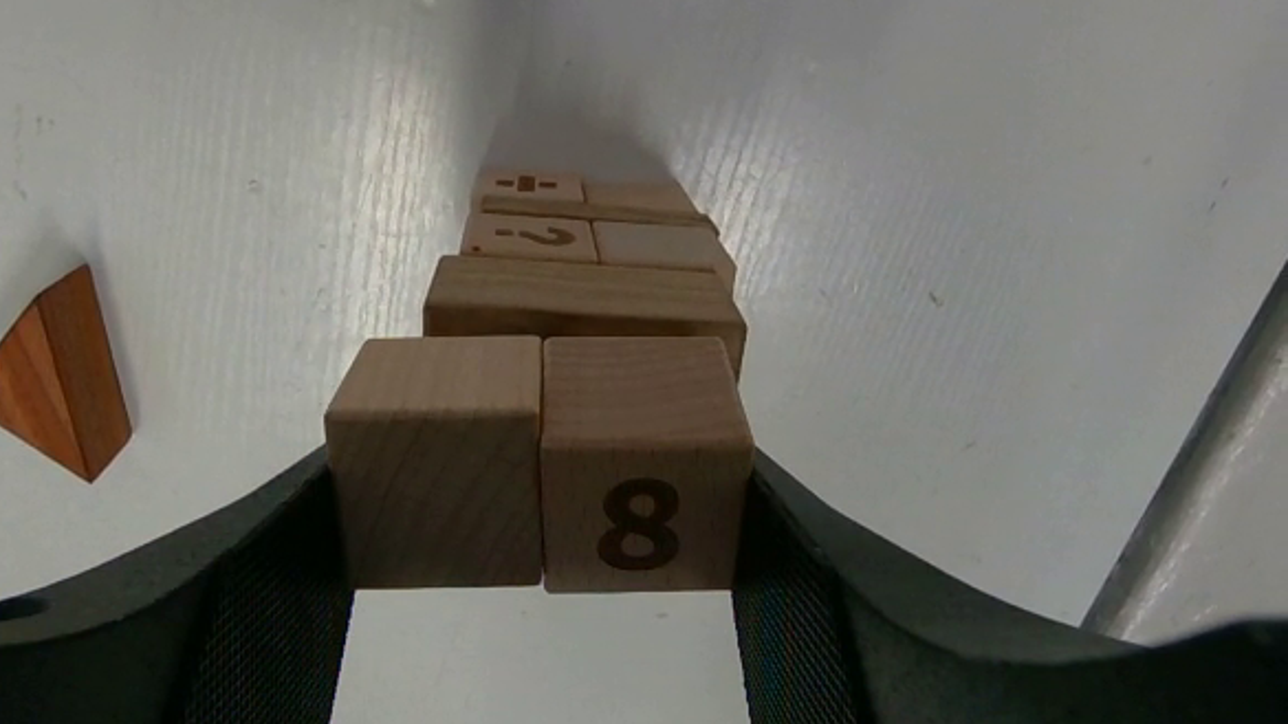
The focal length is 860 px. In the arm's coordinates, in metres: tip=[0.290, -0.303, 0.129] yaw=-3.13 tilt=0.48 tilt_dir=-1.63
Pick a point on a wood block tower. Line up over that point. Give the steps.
Wood block tower: at (555, 434)
Going straight down, the gripper lands at: (546, 448)
Offset right in the picture ~ 0.001 m
Offset up in the picture ~ 0.018 m
Picture right, in the arm's axes = (cos(yaw), sin(yaw)) = (cos(-3.13), sin(-3.13)) = (-1.000, -0.012)
Picture up, in the arm's axes = (-sin(yaw), cos(yaw)) = (0.012, -1.000)
Move = offset right * picture right + offset up * picture up = 0.001 * (-1.000, -0.012) + 0.018 * (0.012, -1.000) = (-0.001, -0.018) m
Target = tip + move = (0.290, -0.303) + (-0.001, -0.018) = (0.289, -0.321) m
Length of the move = sqrt((-0.001)**2 + (-0.018)**2) = 0.018 m
Lined up already (within 0.02 m)? 0.018 < 0.02, so yes
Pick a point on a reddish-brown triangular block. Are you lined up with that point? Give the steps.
Reddish-brown triangular block: at (47, 386)
Going straight down, the gripper lands at: (546, 448)
Offset right in the picture ~ -0.140 m
Offset up in the picture ~ -0.028 m, ignoring height (the point only appears above the landing spot because of the viewpoint)
Picture right, in the arm's axes = (cos(yaw), sin(yaw)) = (cos(-3.13), sin(-3.13)) = (-1.000, -0.012)
Picture up, in the arm's axes = (-sin(yaw), cos(yaw)) = (0.012, -1.000)
Move = offset right * picture right + offset up * picture up = -0.140 * (-1.000, -0.012) + (-0.028) * (0.012, -1.000) = (0.140, 0.030) m
Target = tip + move = (0.290, -0.303) + (0.140, 0.030) = (0.430, -0.273) m
Length of the move = sqrt(0.140**2 + 0.030**2) = 0.143 m
Lined up (within 0.02 m)? 0.143 >= 0.02, so no
